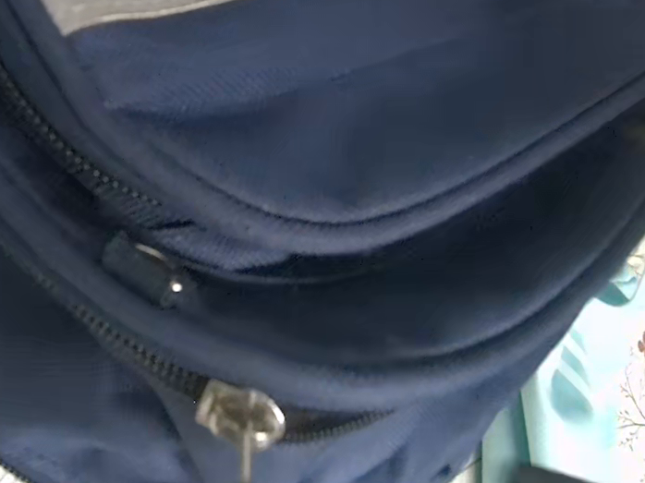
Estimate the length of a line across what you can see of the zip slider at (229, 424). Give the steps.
Actual span ≈ 1.2 cm
Opposite edges: (198, 403), (266, 449)
Span in the image = √((266 - 198)² + (449 - 403)²) = 82 px
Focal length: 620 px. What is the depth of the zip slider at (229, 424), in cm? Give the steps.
Distance from the camera = focal length · actual span / span in the image = 620 · 1.2 / 82 = 9.1 cm
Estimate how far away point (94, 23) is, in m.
0.094
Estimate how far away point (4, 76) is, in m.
0.091
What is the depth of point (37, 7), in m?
0.091
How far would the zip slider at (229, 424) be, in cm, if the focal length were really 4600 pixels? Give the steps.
Distance from the camera = focal length · actual span / span in the image = 4600 · 1.2 / 82 = 67.3 cm
